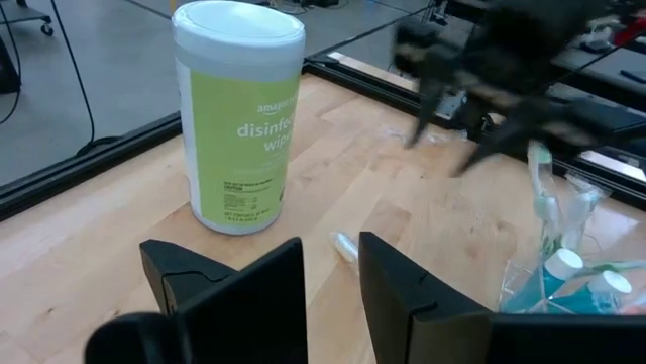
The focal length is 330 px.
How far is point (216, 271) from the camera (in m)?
0.076
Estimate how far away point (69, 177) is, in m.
0.375
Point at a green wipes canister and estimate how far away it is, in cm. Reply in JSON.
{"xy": [238, 39], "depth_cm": 23.1}
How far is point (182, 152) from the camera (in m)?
0.466
